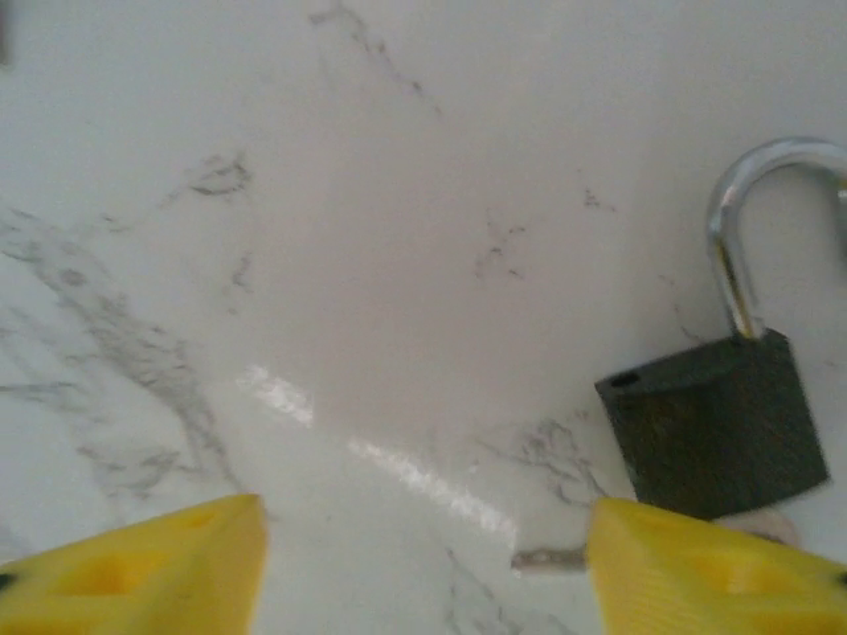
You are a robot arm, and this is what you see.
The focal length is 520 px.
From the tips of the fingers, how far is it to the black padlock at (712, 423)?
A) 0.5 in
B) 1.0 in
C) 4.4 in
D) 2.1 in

D)

